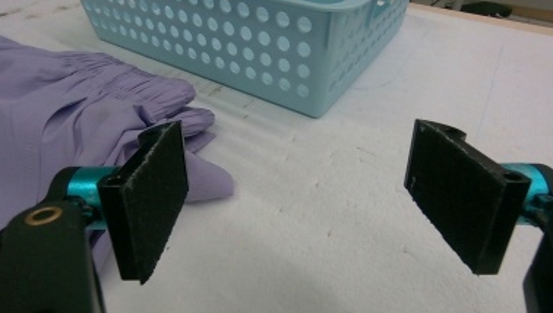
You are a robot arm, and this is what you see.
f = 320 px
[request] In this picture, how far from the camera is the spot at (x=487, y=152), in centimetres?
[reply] About 20.6 cm
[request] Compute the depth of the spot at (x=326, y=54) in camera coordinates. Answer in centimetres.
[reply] About 19.2 cm
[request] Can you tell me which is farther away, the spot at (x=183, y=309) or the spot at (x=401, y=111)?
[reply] The spot at (x=401, y=111)
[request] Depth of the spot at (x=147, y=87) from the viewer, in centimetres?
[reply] About 20.8 cm
